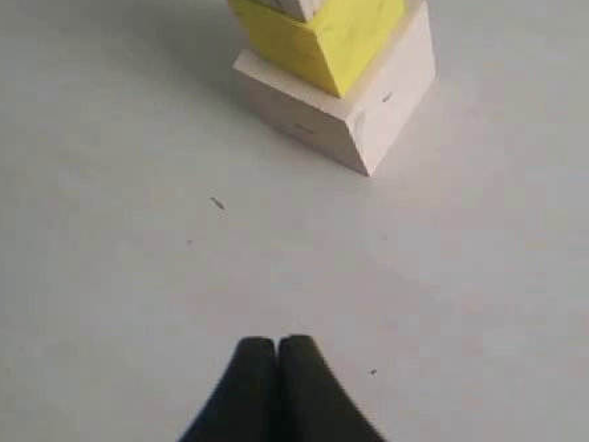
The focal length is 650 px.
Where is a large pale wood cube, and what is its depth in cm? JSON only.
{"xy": [354, 129], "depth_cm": 36.0}
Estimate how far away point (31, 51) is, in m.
0.550
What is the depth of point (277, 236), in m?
0.424
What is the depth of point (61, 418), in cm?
43.2
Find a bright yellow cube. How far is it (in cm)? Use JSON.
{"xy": [328, 49], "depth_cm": 31.2}
